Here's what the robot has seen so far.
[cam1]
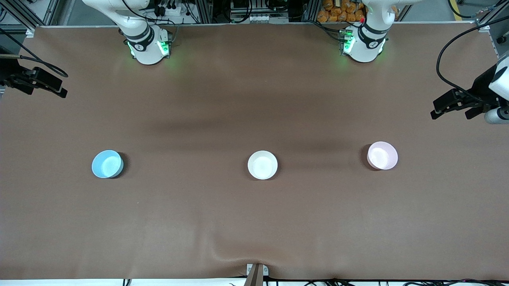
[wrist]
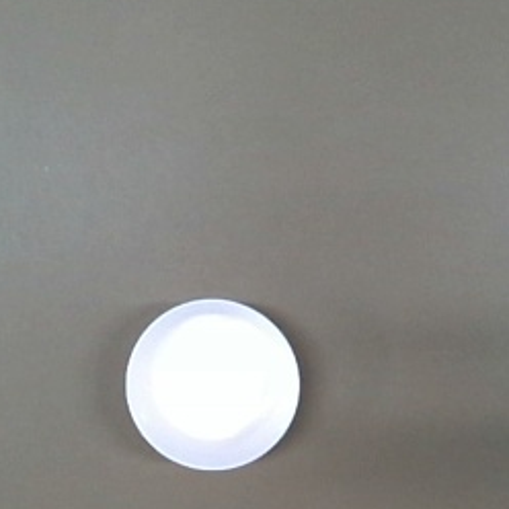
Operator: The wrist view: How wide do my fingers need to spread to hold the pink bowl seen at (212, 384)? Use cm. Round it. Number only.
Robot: 12
